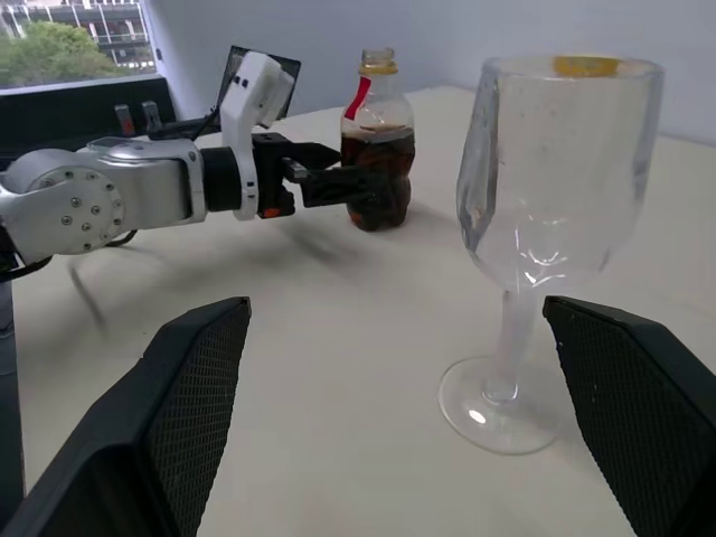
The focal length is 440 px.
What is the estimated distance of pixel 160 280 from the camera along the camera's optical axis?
36.3 cm

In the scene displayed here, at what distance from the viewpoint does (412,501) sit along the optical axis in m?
0.21

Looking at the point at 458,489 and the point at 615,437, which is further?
the point at 458,489

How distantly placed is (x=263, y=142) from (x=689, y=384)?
0.30m

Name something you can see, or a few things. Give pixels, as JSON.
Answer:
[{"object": "glass", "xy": [542, 224]}]

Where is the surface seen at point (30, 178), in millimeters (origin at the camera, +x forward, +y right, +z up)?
(263, -194, 54)

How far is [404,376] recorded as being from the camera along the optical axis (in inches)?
10.60

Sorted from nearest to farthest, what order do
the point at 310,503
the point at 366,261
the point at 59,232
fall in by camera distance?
the point at 310,503, the point at 59,232, the point at 366,261

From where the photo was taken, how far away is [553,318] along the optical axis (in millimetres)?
101

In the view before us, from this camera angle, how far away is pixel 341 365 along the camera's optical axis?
27.8cm

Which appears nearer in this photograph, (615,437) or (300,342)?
(615,437)

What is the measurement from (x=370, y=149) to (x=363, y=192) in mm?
40

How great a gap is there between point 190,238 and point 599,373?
0.39 meters

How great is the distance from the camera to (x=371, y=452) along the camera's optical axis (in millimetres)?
229

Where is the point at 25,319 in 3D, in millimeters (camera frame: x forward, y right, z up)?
(329, -247, -38)

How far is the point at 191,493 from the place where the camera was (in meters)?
0.07

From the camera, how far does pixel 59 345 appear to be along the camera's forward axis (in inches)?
12.02

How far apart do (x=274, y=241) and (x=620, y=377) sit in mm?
350
